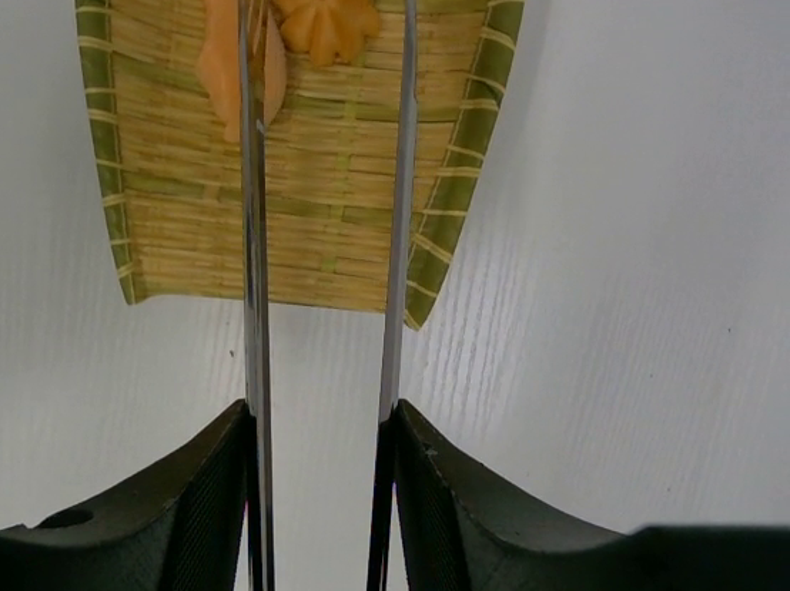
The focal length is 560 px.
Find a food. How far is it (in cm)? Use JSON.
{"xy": [328, 19], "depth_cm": 22.2}
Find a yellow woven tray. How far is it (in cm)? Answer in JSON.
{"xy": [170, 182], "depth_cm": 22.8}
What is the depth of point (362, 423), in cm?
27.3
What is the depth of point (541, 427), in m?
0.274
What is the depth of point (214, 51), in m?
0.221
